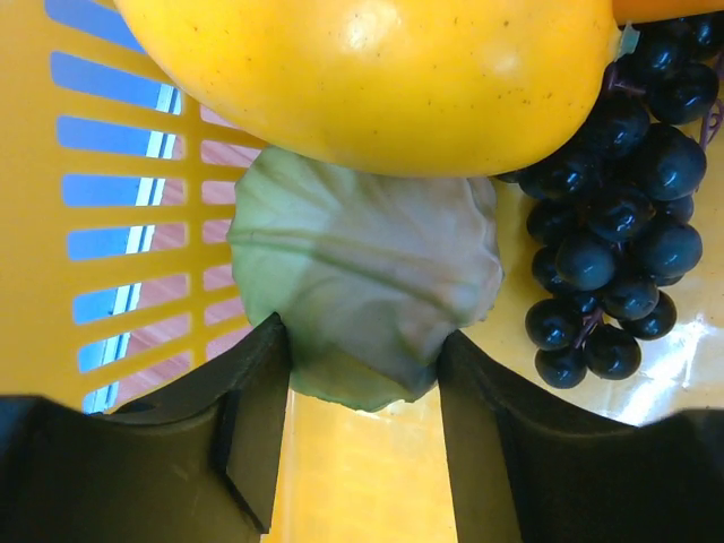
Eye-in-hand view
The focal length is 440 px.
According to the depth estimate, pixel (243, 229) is 0.129 metres from the camera.
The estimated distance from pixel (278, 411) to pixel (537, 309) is 0.097 metres.
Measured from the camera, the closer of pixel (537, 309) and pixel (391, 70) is pixel (391, 70).
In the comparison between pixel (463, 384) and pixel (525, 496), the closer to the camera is pixel (525, 496).
